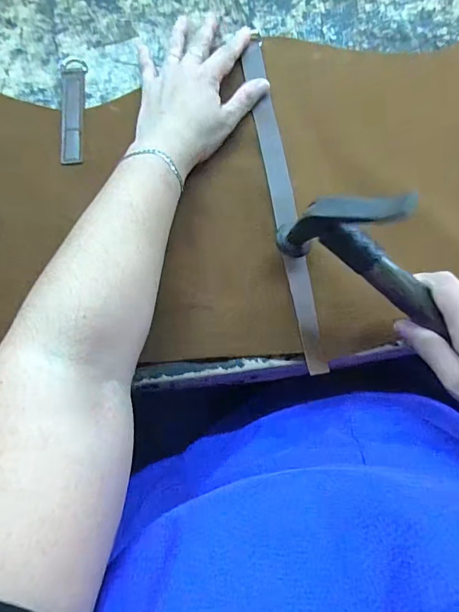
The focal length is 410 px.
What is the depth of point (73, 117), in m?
0.389
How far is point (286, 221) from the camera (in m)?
0.364
